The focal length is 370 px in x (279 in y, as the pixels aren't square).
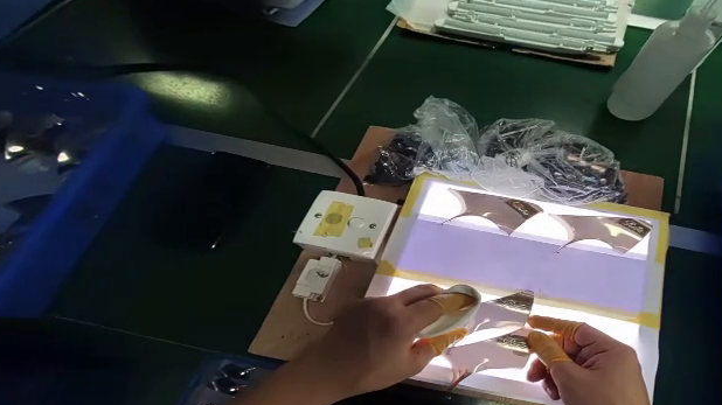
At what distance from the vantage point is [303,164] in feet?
1.70

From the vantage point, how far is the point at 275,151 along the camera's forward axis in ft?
1.77

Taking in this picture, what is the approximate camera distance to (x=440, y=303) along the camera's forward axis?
10.80 inches

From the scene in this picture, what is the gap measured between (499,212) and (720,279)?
0.29 metres

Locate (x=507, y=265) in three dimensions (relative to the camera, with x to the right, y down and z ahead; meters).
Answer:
(0.154, 0.086, 0.368)

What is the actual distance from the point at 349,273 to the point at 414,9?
601mm

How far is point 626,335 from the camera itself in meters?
0.29

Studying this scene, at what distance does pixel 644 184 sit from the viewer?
1.392ft

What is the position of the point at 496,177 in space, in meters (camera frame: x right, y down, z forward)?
(0.144, -0.037, 0.396)

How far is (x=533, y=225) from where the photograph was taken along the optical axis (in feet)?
1.25

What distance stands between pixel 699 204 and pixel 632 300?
23.2 cm

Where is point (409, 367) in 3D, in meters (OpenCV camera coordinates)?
(0.033, 0.163, 0.254)

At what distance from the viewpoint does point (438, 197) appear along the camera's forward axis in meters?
0.42

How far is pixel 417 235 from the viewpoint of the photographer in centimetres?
40.7

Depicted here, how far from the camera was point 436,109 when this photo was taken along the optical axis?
1.447 ft
